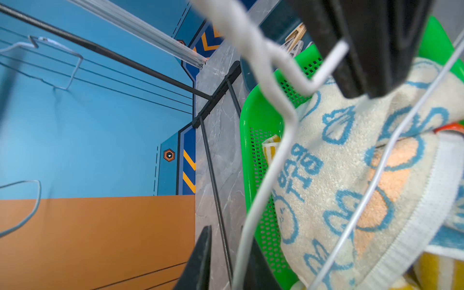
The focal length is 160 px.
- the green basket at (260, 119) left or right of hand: right
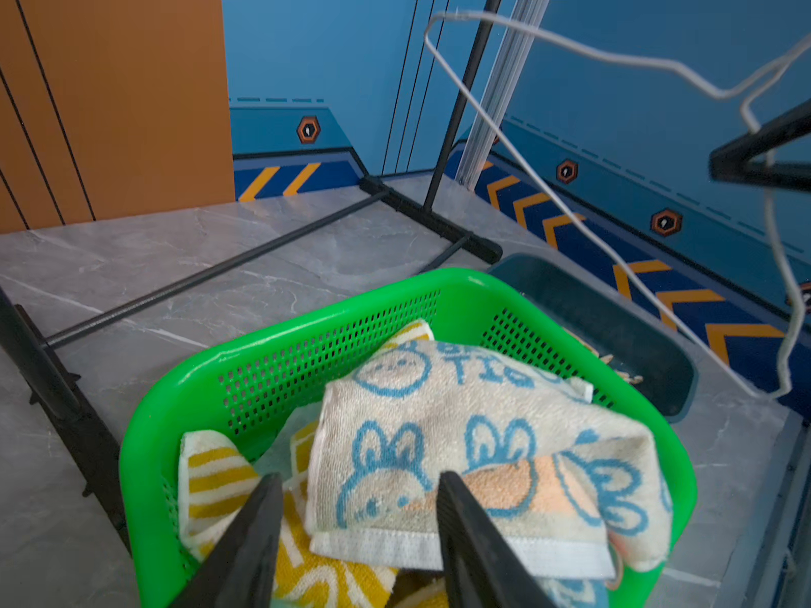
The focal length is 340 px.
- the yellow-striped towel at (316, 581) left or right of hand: left
